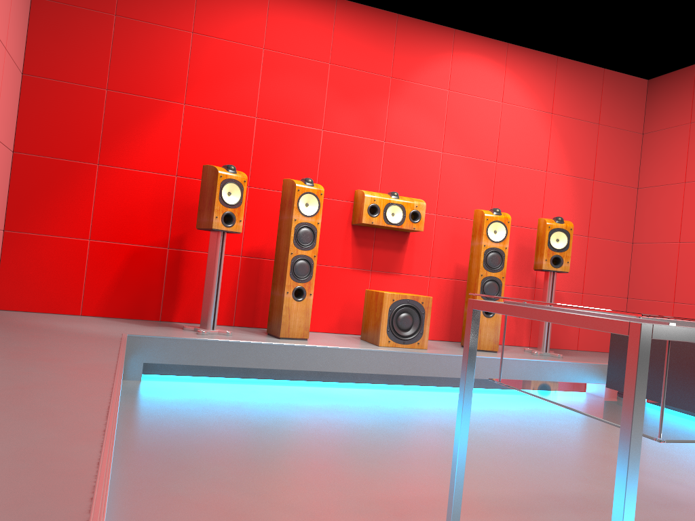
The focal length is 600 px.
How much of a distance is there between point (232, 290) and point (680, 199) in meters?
3.73

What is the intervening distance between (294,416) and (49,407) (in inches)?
54.1

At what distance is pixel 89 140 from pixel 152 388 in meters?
1.78

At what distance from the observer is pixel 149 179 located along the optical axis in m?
4.07

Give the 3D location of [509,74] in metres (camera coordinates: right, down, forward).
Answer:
(1.34, -1.55, 4.99)

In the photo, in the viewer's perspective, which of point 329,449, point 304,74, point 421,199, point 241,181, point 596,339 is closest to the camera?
point 329,449

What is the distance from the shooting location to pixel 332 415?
117 inches

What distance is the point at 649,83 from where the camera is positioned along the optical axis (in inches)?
215

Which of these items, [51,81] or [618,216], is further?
[618,216]

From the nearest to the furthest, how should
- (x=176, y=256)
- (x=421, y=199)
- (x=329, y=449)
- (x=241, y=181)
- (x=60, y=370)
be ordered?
(x=60, y=370)
(x=329, y=449)
(x=241, y=181)
(x=176, y=256)
(x=421, y=199)

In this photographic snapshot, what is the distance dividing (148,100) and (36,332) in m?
1.78

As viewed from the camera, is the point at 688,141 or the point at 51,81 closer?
the point at 51,81

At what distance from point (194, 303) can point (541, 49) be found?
3548mm

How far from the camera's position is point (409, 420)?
10.0 feet

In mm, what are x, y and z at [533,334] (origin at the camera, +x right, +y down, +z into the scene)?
(1580, 624, 5104)

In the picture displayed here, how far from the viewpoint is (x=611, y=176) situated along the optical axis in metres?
5.35

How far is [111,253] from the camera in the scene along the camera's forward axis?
400cm

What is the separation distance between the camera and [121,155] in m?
4.01

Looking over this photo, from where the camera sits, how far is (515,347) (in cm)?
493

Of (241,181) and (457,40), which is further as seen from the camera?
(457,40)

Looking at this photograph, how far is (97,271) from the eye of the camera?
3971 millimetres

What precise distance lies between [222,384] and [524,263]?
2.82m

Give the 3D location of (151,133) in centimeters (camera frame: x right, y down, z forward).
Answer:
(-132, -86, 407)
